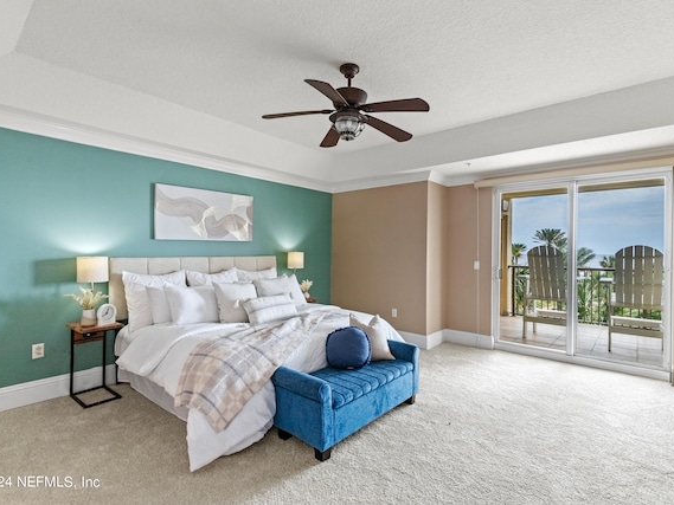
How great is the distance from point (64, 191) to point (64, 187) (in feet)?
0.11

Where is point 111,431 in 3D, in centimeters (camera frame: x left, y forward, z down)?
(169, 272, 135)

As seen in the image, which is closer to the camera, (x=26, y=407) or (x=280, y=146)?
(x=26, y=407)

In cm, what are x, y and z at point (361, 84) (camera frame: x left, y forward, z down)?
(-22, 306, -146)

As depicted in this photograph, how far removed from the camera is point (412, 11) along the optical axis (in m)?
2.12

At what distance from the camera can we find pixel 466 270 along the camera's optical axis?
5.14 metres

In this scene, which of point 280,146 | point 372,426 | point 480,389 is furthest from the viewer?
point 280,146

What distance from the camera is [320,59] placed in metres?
2.68

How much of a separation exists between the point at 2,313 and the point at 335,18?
11.7 feet

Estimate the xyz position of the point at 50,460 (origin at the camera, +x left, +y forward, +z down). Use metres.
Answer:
(1.85, 2.35, 1.35)

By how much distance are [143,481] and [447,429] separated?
2.07 meters

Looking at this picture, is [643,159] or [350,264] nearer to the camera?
[643,159]

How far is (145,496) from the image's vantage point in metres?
2.00

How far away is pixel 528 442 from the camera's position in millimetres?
2519

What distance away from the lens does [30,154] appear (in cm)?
320

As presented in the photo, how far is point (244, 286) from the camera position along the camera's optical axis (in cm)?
382

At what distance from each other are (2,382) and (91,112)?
2.44 metres

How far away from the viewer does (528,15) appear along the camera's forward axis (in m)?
2.12

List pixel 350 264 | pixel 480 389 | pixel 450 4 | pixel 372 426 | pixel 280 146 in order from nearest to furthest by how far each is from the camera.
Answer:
1. pixel 450 4
2. pixel 372 426
3. pixel 480 389
4. pixel 280 146
5. pixel 350 264

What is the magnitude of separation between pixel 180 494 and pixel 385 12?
3.05 metres

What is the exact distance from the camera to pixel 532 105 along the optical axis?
136 inches

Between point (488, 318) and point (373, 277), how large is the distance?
1.76m

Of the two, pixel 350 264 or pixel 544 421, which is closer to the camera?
pixel 544 421
